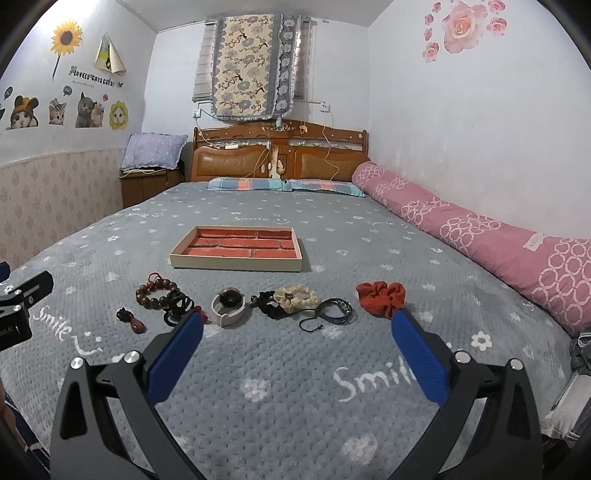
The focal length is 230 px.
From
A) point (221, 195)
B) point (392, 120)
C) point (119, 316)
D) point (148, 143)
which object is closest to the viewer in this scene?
point (119, 316)

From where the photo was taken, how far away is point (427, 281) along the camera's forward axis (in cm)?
50.9

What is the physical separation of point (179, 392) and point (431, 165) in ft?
5.090

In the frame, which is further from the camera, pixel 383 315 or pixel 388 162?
pixel 388 162

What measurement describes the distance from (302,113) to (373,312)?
2212 millimetres

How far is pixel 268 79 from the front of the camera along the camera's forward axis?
1852 mm

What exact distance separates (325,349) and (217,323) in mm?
183

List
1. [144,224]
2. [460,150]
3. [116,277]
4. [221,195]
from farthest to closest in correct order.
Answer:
1. [221,195]
2. [460,150]
3. [144,224]
4. [116,277]

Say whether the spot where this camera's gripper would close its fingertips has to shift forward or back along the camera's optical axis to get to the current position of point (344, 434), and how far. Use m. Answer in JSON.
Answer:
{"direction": "forward", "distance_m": 0.049}

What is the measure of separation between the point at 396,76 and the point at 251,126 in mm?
1470

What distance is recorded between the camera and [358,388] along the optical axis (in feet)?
0.788

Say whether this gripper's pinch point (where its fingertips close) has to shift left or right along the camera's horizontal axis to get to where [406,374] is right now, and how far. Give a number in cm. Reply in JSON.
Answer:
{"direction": "right", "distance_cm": 15.4}

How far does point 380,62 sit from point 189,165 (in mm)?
2242

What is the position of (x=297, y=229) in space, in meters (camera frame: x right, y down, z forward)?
(0.003, -0.050, 0.876)

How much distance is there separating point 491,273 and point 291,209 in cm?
97.3

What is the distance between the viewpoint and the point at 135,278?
1.436ft

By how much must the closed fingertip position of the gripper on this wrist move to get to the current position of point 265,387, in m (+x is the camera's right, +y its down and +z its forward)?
(-0.040, 0.144, 0.111)

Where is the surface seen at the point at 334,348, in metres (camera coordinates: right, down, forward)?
(0.057, 0.159, 0.313)

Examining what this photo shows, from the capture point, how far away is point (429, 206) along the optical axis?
3.398ft

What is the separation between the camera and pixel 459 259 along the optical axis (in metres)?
0.653

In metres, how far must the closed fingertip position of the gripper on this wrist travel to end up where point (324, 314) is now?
0.289

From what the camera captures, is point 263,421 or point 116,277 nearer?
point 263,421

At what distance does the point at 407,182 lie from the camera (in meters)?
1.427

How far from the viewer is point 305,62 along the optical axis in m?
1.851

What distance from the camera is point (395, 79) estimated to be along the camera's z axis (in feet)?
4.749

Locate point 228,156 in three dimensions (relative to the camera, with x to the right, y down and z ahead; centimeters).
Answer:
(-65.3, -82.9, 202.7)

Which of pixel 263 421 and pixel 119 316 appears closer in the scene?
pixel 263 421
